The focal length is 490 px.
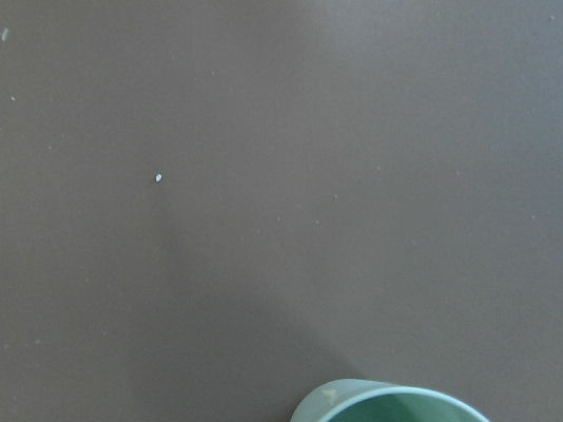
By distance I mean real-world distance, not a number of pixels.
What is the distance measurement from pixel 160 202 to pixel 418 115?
14.0cm

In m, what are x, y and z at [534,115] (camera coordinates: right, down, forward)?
(0.134, -0.051, 0.265)

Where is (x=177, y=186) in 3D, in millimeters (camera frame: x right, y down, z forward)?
(-52, -12, 242)

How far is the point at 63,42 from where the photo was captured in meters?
0.25

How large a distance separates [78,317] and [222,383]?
0.07 m

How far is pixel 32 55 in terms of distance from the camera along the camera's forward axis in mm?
248

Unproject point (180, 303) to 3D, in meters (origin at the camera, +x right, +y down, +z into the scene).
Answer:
(-0.048, 0.044, 0.231)

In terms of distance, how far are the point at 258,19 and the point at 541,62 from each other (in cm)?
15.5

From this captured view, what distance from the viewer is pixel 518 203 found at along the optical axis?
0.26 m

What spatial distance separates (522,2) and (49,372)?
12.27 inches

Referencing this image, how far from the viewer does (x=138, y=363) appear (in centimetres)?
22.5

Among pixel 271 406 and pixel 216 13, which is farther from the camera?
pixel 216 13

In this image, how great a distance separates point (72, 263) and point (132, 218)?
3.5 centimetres

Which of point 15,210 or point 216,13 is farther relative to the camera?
point 216,13

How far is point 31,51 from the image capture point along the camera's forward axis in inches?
9.77

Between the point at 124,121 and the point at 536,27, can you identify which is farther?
the point at 536,27

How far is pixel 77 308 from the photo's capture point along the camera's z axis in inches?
8.93

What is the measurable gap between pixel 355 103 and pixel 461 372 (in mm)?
142

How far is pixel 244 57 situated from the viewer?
0.844ft

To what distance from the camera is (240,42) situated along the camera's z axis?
0.26 meters

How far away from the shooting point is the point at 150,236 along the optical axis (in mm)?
236
